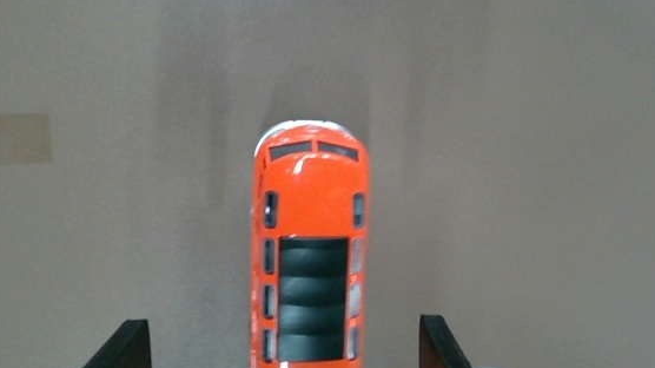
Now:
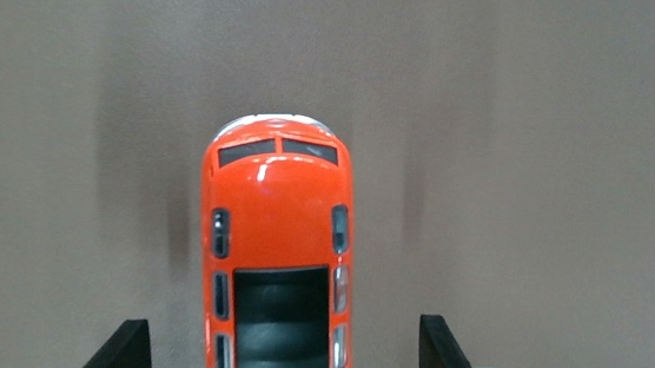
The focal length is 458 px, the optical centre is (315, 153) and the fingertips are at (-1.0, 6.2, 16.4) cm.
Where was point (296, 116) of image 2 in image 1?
[326, 122]
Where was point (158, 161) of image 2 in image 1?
[213, 154]
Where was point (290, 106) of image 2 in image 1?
[320, 114]
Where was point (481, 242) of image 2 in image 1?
[472, 231]
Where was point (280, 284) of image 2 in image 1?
[312, 249]
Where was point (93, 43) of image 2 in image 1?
[168, 59]
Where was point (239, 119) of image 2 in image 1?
[281, 124]
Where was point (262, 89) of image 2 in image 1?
[298, 99]
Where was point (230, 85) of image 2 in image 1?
[273, 95]
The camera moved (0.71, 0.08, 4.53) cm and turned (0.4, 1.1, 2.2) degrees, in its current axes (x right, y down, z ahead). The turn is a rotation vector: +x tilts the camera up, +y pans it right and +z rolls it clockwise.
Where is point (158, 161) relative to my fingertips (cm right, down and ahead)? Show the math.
Match in image 1: (213, 154)
Lens distortion: small
Corrected for the turn = (213, 154) rotated by (-0.4, -1.1, -2.2) degrees = (204, 161)
Parallax in x = 204 − 158 = 46 px
Pixels from centre = 204 − 315 = -111 px
Depth = (focal length × move right − pixels from centre × move ahead) ÷ parallax = (458 × 0.71 − (-111) × 4.53) ÷ 46 = (325.18 − (-502.83)) ÷ 46 = 828.01 ÷ 46 = 18.0 cm
Right of the camera = (x − centre x) × depth ÷ focal length = (158 − 315) × 18.0 ÷ 458 = -6.2 cm
Down from the camera = (y − centre y) × depth ÷ focal length = (161 − 153) × 18.0 ÷ 458 = 0.3 cm
From the fingertips = (right, down, depth) − fingertips = (-6.2, 0.3, 18.0) − (-1.0, 6.2, 16.4) = (-5.2, -5.9, 1.6) cm
Between the fingers? no
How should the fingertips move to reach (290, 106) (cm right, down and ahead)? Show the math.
Match in image 1: (320, 114)
Lens distortion: small
Corrected for the turn = (320, 114) rotated by (-0.4, -1.1, -2.2) degrees = (310, 117)
Parallax in x = 310 − 290 = 20 px
Pixels from centre = 310 − 315 = -5 px
Depth = (focal length × move right − pixels from centre × move ahead) ÷ parallax = (458 × 0.71 − (-5) × 4.53) ÷ 20 = (325.18 − (-22.65)) ÷ 20 = 347.83 ÷ 20 = 17.4 cm
Right of the camera = (x − centre x) × depth ÷ focal length = (290 − 315) × 17.4 ÷ 458 = -0.9 cm
Down from the camera = (y − centre y) × depth ÷ focal length = (106 − 153) × 17.4 ÷ 458 = -1.8 cm
From the fingertips = (right, down, depth) − fingertips = (-0.9, -1.8, 17.4) − (-1.0, 6.2, 16.4) = (0.1, -8.0, 1.0) cm
Between the fingers? no
